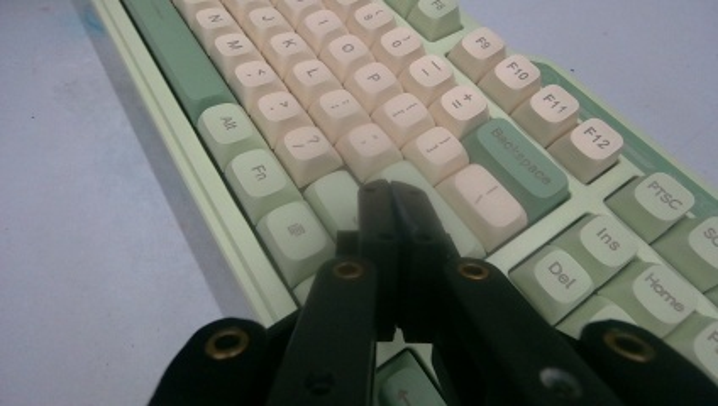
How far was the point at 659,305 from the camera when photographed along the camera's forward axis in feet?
0.327

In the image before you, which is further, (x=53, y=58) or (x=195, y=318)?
(x=53, y=58)

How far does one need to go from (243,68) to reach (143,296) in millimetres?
87

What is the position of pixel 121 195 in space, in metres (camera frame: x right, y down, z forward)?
(-0.089, -0.003, 0.137)

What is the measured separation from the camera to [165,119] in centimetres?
13.3

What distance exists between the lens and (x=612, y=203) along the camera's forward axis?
12.2 centimetres

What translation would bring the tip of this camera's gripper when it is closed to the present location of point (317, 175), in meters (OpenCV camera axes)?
(-0.022, -0.015, 0.004)

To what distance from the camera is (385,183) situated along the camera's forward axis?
0.098 meters

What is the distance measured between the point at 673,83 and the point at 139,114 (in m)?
0.283

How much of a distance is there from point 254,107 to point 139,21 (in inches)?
2.81

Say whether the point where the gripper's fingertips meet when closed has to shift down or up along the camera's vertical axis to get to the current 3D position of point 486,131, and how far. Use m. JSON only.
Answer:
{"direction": "up", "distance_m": 0.031}

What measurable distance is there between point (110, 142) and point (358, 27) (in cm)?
11.2

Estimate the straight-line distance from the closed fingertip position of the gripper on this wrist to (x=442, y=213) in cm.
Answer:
1.9

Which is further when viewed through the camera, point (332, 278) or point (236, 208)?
point (236, 208)

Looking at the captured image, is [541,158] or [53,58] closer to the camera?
[541,158]

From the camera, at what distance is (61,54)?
0.561 feet

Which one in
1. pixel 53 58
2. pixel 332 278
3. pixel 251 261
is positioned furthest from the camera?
pixel 53 58

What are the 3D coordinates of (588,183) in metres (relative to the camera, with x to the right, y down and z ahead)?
(0.081, -0.007, 0.128)

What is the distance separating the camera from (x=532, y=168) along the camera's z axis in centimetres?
12.0

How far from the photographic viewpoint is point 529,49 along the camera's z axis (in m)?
0.212

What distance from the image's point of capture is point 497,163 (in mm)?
122

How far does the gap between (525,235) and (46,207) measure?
16.7cm

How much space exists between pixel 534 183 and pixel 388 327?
0.070 metres

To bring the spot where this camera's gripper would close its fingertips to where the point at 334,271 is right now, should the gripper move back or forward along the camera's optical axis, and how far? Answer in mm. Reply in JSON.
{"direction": "back", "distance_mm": 40}

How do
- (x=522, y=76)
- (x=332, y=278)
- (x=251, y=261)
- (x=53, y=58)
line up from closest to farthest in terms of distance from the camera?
(x=332, y=278)
(x=251, y=261)
(x=522, y=76)
(x=53, y=58)

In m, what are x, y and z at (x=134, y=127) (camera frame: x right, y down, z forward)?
(-0.094, -0.032, 0.154)

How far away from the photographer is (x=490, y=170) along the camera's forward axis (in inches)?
4.85
